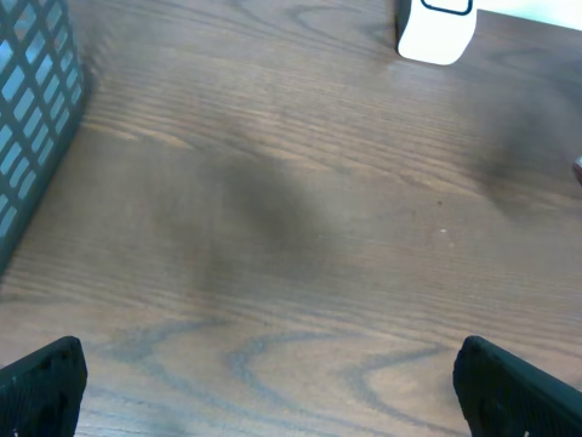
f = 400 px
Between the spot at pixel column 110, row 24 and the spot at pixel column 109, row 249, the one lying at greater depth is the spot at pixel column 110, row 24.
The direct distance between the spot at pixel column 165, row 177 and the spot at pixel column 187, row 248 works out to 3 inches.
The spot at pixel column 187, row 248 is at a depth of 15 inches.
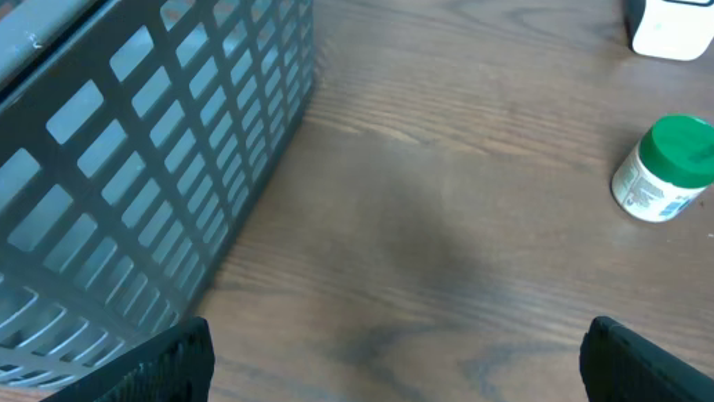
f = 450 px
Between the spot at pixel column 495, row 394 and the spot at pixel column 410, row 101, the one lying at greater depth is the spot at pixel column 410, row 101.
The direct distance between the spot at pixel column 495, row 394 and the spot at pixel column 410, row 101 works out to 12 inches.
The spot at pixel column 485, row 173 is at a depth of 17 inches.
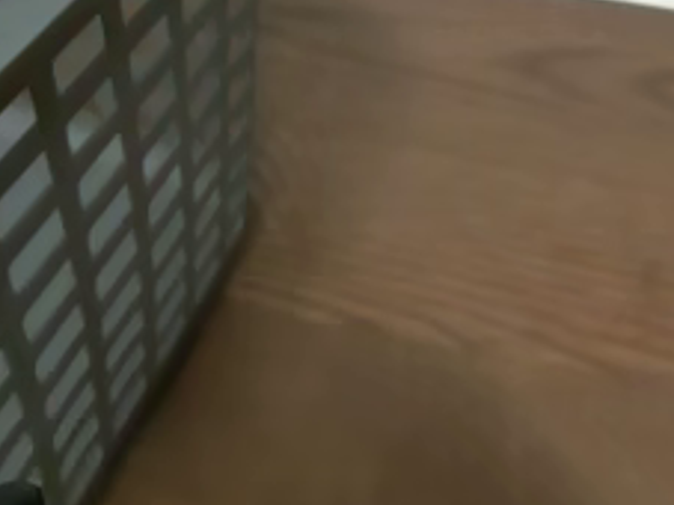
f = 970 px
Between the spot at pixel column 440, row 179 and the spot at pixel column 161, row 197, the one lying at greater depth is the spot at pixel column 440, row 179.
The direct distance between the spot at pixel column 105, row 429 and the spot at pixel column 170, row 185 works out to 4 inches.
The spot at pixel column 170, row 185 is at a depth of 15 inches.
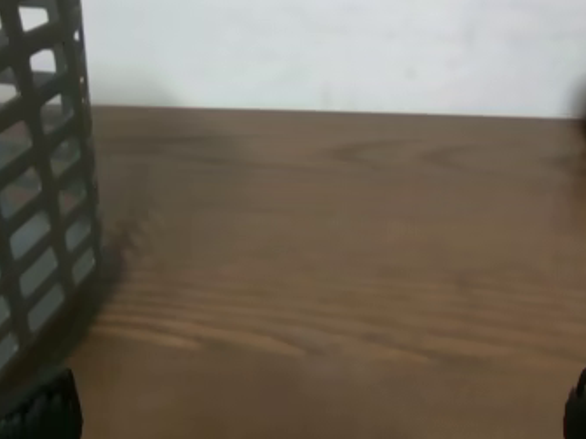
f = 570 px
Between the spot at pixel column 65, row 220 and the spot at pixel column 567, row 237, the one lying at greater depth is the spot at pixel column 567, row 237.
The direct distance between the spot at pixel column 213, row 47 and the spot at pixel column 84, row 256 works out to 14 inches.
The spot at pixel column 415, row 87 is at a depth of 23 inches.
